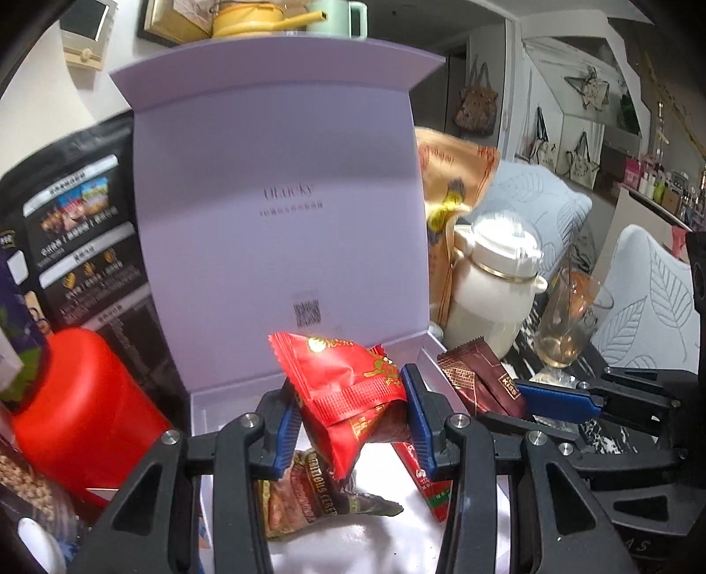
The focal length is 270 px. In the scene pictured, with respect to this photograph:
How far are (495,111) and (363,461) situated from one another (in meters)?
2.169

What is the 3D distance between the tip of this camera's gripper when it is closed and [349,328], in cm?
8.8

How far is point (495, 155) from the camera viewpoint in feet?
0.552

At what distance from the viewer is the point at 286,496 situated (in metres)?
0.129

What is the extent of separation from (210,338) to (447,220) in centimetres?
21.2

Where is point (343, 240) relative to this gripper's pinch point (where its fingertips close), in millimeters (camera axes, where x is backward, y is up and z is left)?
(-66, 78, 5)

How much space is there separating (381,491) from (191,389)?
0.564 feet

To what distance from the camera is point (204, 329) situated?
0.174 metres

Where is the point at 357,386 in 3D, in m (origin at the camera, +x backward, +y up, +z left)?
(-0.085, -0.029, -0.002)

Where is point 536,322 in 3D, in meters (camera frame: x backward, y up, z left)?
(-0.348, -0.037, -0.287)

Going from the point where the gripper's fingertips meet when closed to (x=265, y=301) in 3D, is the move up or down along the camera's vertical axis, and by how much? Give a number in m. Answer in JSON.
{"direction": "up", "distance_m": 0.033}

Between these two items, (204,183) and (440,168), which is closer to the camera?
(204,183)

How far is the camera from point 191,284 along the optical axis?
0.535ft

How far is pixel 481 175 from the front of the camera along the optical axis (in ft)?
0.612

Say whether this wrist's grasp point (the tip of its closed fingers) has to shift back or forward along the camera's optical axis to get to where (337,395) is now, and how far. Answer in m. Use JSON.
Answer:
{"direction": "back", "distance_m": 0.049}

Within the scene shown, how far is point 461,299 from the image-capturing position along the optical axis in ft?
0.822

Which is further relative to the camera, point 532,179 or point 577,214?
point 532,179

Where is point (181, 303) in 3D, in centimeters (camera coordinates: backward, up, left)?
(-16.3, -0.4, 11.9)

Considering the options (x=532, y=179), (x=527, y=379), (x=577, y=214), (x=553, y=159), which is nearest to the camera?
(x=527, y=379)

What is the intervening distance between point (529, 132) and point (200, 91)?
2073mm

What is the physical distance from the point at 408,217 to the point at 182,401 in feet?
0.862

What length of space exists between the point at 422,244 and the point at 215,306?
0.171 meters

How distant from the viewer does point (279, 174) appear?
0.550 feet

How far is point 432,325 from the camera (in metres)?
0.268

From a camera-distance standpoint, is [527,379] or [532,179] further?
[532,179]

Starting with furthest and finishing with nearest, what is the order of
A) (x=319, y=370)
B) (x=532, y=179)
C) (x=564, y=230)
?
(x=532, y=179) → (x=564, y=230) → (x=319, y=370)

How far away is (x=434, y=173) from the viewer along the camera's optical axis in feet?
0.729
